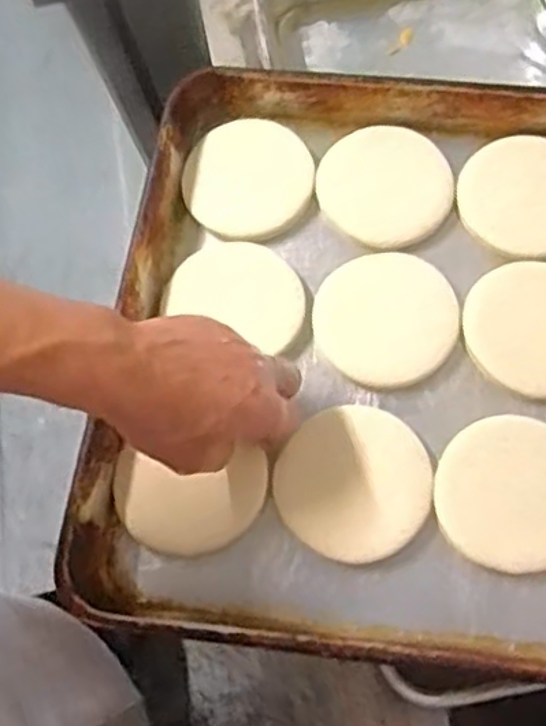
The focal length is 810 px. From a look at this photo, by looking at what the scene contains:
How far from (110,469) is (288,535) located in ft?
0.403

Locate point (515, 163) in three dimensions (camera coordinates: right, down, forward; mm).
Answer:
(189, -156, 610)

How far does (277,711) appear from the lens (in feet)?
4.191

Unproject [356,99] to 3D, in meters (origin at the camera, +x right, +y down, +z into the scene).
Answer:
(0.065, -0.207, 0.615)

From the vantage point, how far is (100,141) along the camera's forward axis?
5.819 ft

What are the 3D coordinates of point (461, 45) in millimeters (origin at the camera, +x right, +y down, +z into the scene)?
(174, -293, 716)

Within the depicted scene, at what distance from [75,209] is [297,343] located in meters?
1.346

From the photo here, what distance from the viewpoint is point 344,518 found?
0.526 meters

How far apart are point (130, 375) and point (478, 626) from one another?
277mm

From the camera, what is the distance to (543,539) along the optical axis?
513mm

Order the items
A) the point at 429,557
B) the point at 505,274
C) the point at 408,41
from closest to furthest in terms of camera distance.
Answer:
the point at 429,557 → the point at 505,274 → the point at 408,41

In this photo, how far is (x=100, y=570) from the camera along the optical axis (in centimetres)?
53.9

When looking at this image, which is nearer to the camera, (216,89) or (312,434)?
(312,434)

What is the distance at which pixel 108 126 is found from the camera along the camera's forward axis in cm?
175.8

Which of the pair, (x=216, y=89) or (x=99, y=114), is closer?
(x=216, y=89)

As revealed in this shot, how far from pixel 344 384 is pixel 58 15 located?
1.431 meters

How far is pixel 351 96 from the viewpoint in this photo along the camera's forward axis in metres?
0.615

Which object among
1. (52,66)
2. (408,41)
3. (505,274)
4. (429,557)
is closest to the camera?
(429,557)

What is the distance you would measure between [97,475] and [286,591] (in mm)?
141

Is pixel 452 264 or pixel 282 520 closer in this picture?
pixel 282 520

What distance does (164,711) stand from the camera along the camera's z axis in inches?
47.93

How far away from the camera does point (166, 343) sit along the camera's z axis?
45.3 centimetres

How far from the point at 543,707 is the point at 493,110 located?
0.549 metres
